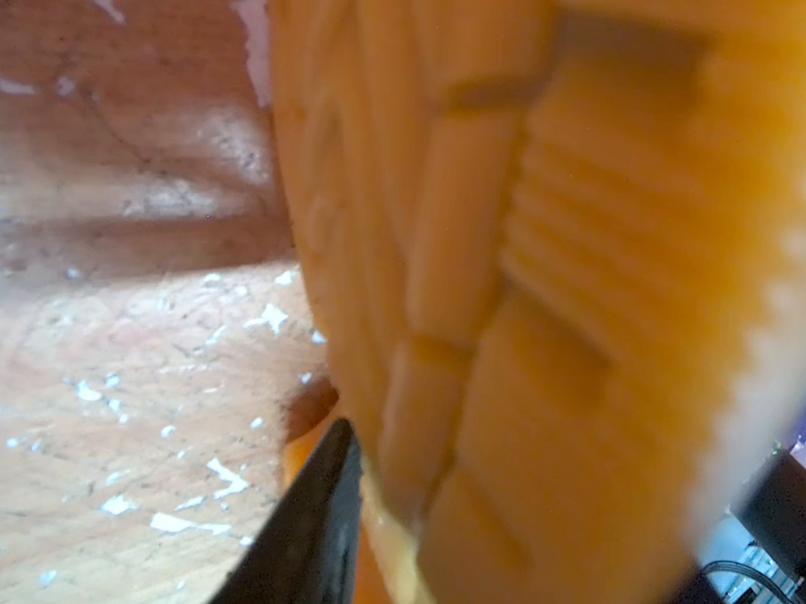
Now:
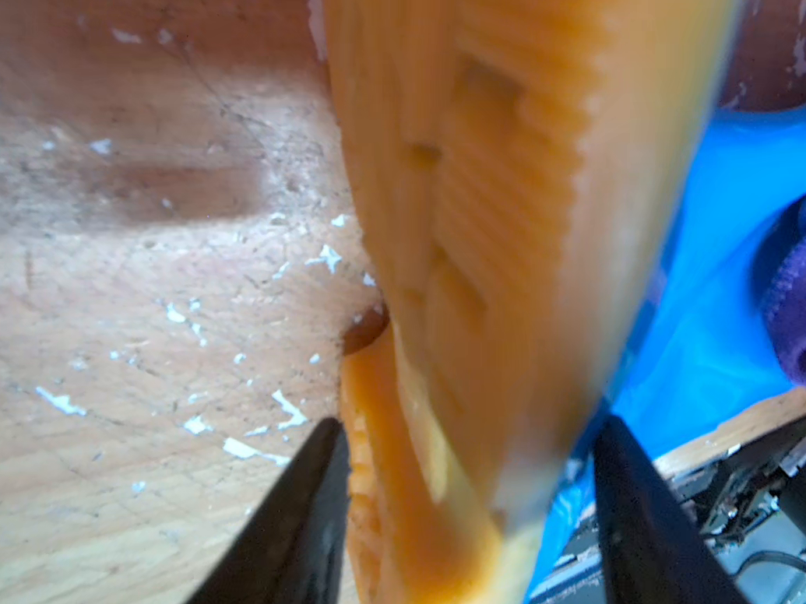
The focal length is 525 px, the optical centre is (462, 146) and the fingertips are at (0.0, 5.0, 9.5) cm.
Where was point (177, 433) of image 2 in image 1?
[94, 517]
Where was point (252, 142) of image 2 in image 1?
[179, 200]
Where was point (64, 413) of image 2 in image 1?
out of view
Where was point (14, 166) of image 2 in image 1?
out of view
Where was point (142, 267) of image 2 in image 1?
[44, 345]
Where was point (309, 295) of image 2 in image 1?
[249, 358]
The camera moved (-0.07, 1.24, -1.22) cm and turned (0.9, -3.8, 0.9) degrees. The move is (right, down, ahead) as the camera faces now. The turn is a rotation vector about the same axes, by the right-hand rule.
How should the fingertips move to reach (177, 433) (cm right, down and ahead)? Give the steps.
Match in image 1: (94, 517)
Lens distortion: small
With the camera's turn undone = (94, 517) rotated by (-0.9, 3.8, -0.9) degrees = (146, 519)
Shift in y = 519 - 433 = 86 px
Pixels from centre = 519 - 146 = 373 px
Depth = (focal length * move down - pixels from centre * move ahead) / shift = (525 * 1.24 - 373 * (-1.22)) / 86 = (651 - (-455.06)) / 86 = 1106.06 / 86 = 12.9 cm
Right of the camera ≈ -7.1 cm
Down from the camera ≈ 6.6 cm
From the fingertips = (right, down, depth) - fingertips = (-7.1, 6.6, 12.9) - (0.0, 5.0, 9.5) = (-7.1, 1.6, 3.4) cm
Between the fingers? no
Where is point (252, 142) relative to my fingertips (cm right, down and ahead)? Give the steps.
Match in image 1: (179, 200)
Lens distortion: small
With the camera's turn undone = (179, 200) rotated by (-0.9, 3.8, -0.9) degrees = (223, 210)
Shift in y = 210 - 142 = 68 px
Pixels from centre = 210 - 146 = 64 px
Depth = (focal length * move down - pixels from centre * move ahead) / shift = (525 * 1.24 - 64 * (-1.22)) / 68 = (651 - (-78.08)) / 68 = 729.08 / 68 = 10.7 cm
Right of the camera = (x - centre x) * depth / focal length = (252 - 462) * 10.7 / 525 = -4.3 cm
Down from the camera = (y - centre y) * depth / focal length = (142 - 146) * 10.7 / 525 = -0.1 cm
From the fingertips = (right, down, depth) - fingertips = (-4.3, -0.1, 10.7) - (0.0, 5.0, 9.5) = (-4.3, -5.1, 1.2) cm
Between the fingers? no
